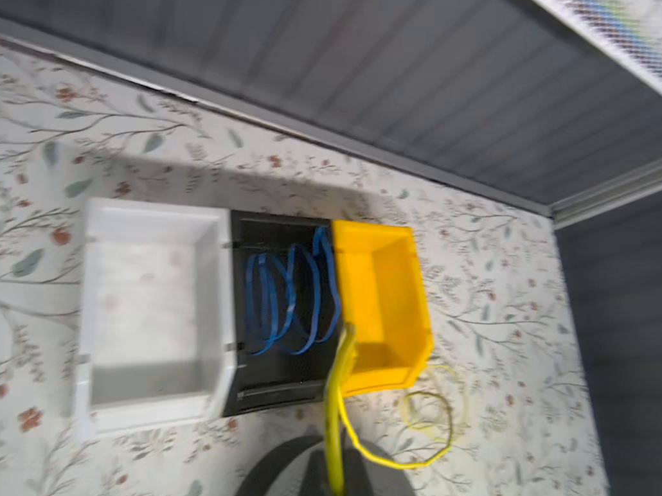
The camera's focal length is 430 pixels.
Q: Taking x to grow rightward, would the offset dx = x_object - x_centre for the white bin located at (158, 335) be negative or positive?
A: negative
Q: Starting from the centre of the picture, which direction leads toward the white bin located at (158, 335), left or right?
A: left
